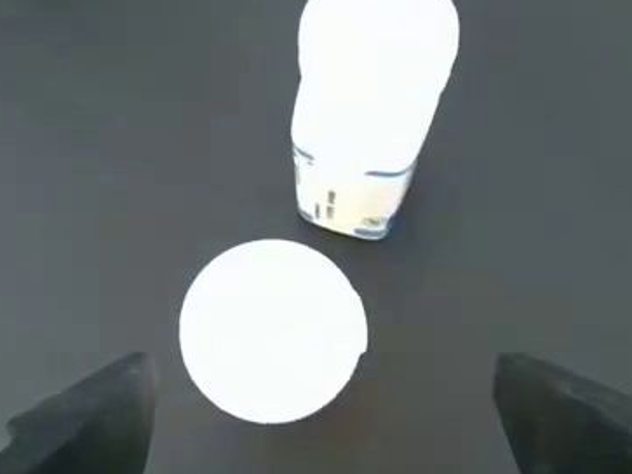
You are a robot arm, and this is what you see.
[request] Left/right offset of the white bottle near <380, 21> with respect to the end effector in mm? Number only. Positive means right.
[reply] 16
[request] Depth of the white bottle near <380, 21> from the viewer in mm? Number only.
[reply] 136
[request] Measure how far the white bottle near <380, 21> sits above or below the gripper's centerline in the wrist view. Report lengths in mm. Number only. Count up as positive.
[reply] 68
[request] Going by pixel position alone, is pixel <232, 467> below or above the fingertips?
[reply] below
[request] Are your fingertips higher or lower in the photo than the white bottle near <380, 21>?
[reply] lower
